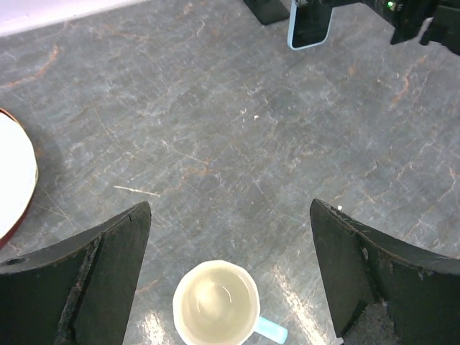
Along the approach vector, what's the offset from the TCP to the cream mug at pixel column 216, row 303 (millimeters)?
~17 millimeters
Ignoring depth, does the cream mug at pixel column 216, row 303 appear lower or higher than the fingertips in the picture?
lower
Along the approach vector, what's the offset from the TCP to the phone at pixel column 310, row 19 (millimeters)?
~388 millimeters
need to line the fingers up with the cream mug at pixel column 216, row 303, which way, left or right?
left
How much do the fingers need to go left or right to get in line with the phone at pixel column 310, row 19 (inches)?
right: 4.9 inches
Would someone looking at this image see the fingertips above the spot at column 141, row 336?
yes
